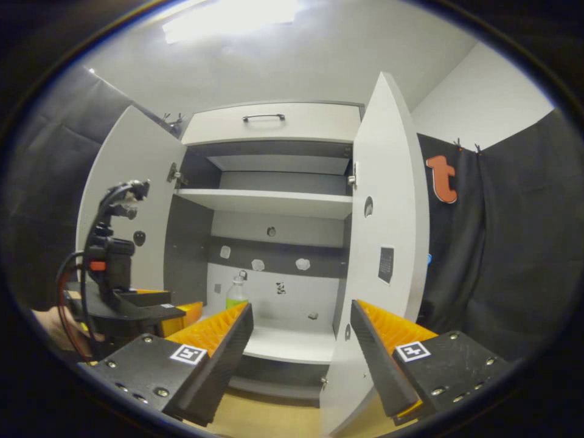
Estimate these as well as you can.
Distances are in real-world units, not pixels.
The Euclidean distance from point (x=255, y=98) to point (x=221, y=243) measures 1.821 m.
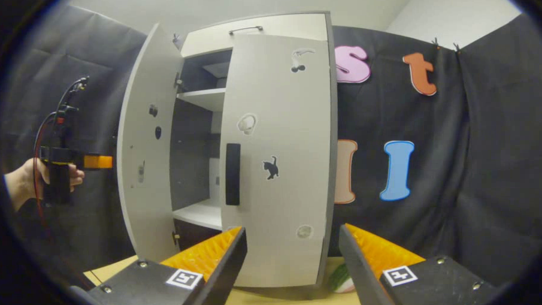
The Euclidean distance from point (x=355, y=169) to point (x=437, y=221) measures 0.606 m.
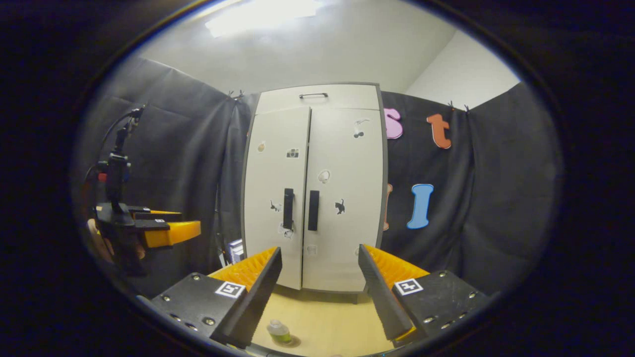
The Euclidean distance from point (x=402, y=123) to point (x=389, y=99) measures 0.208 m.
